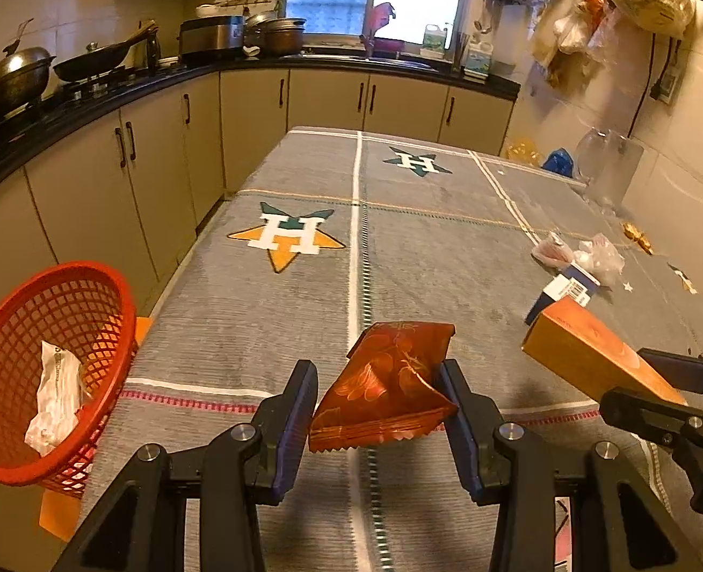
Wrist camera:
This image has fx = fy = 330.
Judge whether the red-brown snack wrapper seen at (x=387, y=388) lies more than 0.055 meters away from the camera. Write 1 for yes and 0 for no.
1
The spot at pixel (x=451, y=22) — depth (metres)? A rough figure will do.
1.5 meters
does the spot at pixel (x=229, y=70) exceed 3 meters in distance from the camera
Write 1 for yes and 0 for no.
0
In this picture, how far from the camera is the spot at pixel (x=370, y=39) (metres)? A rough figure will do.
1.4 meters
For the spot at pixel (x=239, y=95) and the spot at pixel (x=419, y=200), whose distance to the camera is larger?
the spot at pixel (x=239, y=95)
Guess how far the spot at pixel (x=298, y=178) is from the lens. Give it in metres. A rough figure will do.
0.4 meters
